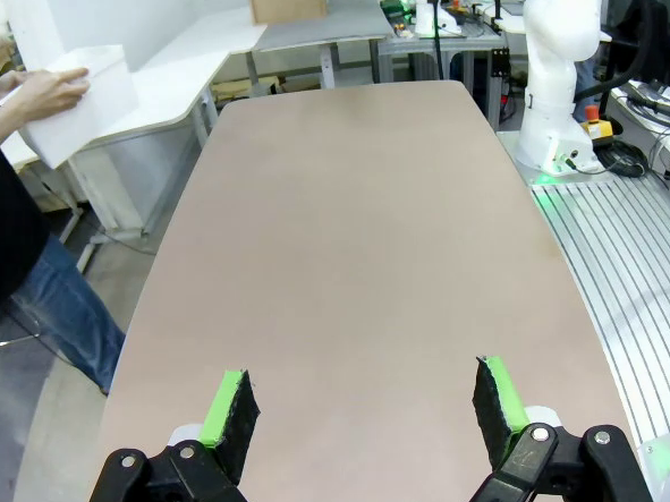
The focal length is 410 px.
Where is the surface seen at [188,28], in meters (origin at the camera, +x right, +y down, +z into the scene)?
(-1.072, -1.632, 2.583)

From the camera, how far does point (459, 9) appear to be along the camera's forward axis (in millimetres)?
2033

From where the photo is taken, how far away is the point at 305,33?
1.861 m

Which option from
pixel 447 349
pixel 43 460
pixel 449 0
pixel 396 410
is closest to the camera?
pixel 396 410

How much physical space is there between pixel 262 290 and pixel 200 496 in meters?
0.469

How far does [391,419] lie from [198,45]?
2.284 m

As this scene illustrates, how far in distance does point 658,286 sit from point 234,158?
34.54 inches

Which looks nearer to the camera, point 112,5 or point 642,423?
point 642,423

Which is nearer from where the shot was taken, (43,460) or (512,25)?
(43,460)

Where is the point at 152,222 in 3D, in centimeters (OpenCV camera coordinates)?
(-109.0, -17.0, 229.1)

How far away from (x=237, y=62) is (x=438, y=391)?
9.301ft

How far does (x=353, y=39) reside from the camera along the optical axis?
173.3cm

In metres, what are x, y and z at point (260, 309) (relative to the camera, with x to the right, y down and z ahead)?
(-0.096, 0.076, 0.518)

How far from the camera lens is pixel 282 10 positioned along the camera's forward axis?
204.1 centimetres

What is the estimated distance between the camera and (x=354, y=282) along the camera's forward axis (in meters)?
0.531

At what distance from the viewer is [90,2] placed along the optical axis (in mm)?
1612

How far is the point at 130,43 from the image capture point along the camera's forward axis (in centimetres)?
205.5

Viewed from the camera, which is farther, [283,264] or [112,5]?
[112,5]

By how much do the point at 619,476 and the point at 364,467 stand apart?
337mm

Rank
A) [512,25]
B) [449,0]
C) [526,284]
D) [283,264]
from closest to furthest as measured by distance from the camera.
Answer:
[526,284], [283,264], [512,25], [449,0]

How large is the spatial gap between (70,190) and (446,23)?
2.496m

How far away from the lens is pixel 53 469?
1.216 m

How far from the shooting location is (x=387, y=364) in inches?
17.33
